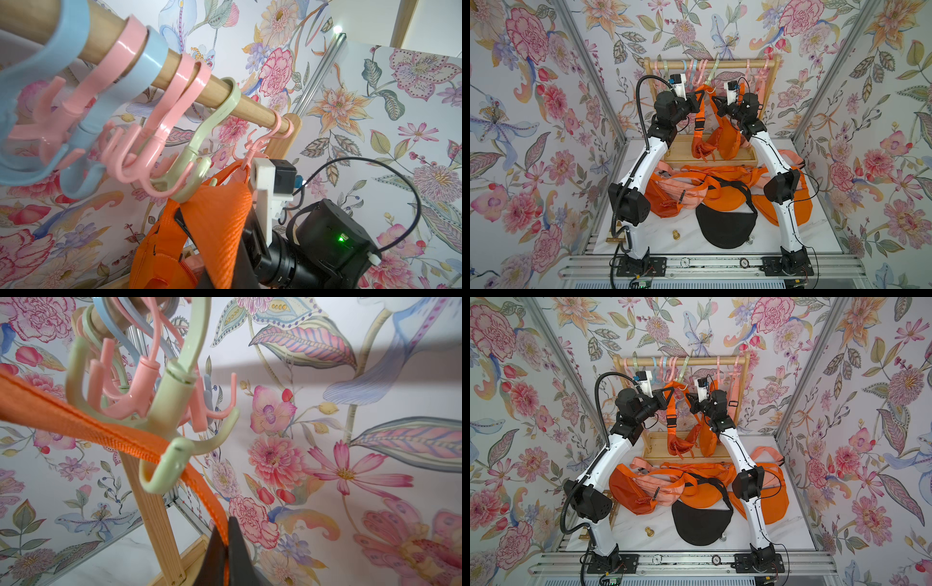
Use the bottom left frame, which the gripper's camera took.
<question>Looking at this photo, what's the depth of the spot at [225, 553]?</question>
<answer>Estimated at 0.073 metres.</answer>
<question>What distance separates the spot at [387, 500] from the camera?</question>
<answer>I'd estimate 0.202 metres.</answer>
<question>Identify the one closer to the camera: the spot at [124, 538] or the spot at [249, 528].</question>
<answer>The spot at [249, 528] is closest.</answer>
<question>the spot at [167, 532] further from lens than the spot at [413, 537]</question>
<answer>Yes.</answer>
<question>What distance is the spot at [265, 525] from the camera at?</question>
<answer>That's 0.382 metres.</answer>
